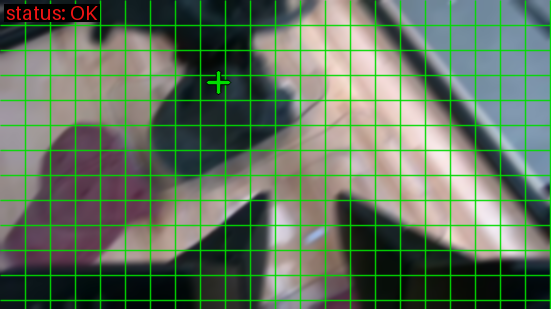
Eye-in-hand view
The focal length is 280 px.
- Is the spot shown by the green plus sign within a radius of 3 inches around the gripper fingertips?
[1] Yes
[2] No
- 2
